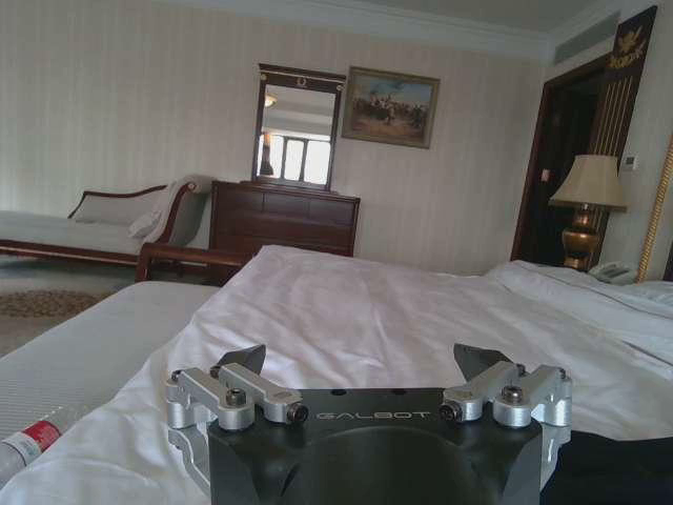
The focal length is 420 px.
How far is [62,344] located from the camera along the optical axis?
41.02 inches

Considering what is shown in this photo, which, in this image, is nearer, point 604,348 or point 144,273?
point 604,348

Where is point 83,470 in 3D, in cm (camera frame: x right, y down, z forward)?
(-22.9, 19.1, 37.0)

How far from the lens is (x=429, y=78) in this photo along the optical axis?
11.961 feet

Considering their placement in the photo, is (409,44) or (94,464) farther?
(409,44)

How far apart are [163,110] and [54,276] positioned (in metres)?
1.603

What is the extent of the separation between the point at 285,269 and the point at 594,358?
0.929m

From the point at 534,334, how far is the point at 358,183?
2897 mm

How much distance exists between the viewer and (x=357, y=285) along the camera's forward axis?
125.8 cm

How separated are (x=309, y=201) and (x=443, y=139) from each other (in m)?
1.406

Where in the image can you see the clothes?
(616,469)

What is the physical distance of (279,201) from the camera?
328.1cm

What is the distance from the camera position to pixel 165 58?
3482 mm

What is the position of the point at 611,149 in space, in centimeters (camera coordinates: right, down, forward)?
(182.4, -72.4, 274.8)

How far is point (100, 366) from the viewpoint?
956mm

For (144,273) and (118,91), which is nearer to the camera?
(144,273)

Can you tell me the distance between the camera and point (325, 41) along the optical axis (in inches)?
139.60

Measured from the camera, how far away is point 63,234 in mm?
2950
